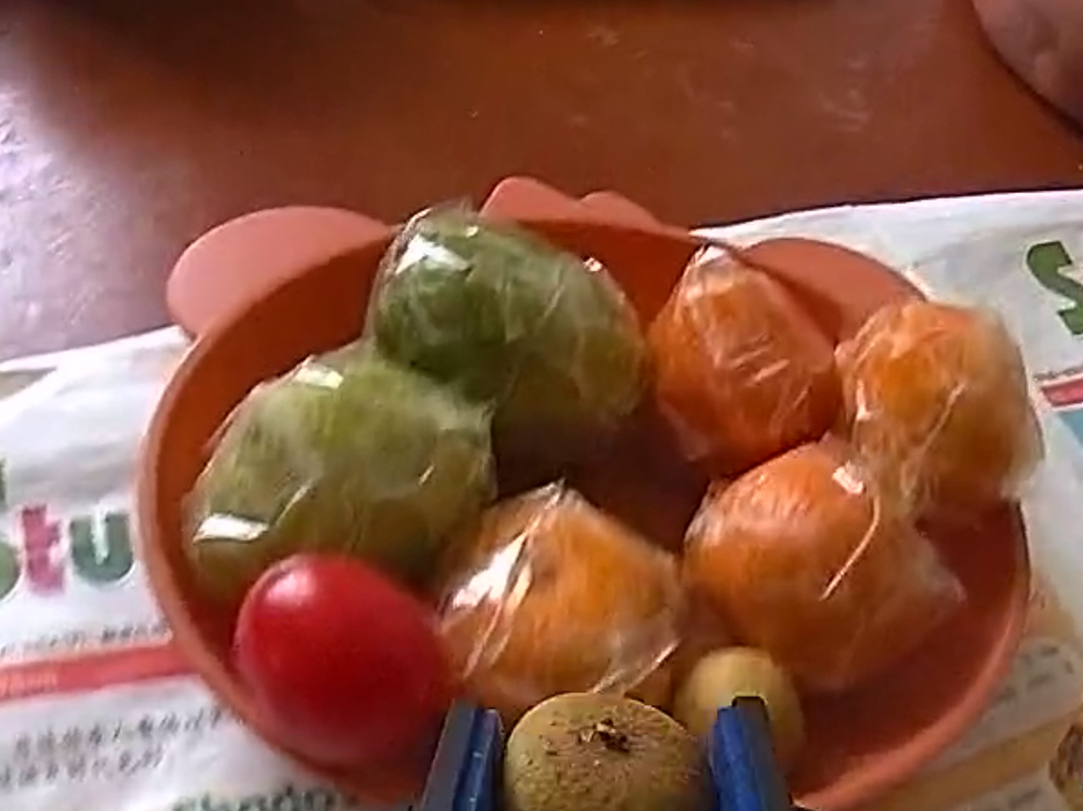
What gripper opening do I need for the red tomato seen at column 343, row 668? Report lengths in centimetres. 2.8 cm
Distance of the orange bowl seen at column 272, row 290 from the lens? Report lengths in centimetres. 20.4 cm
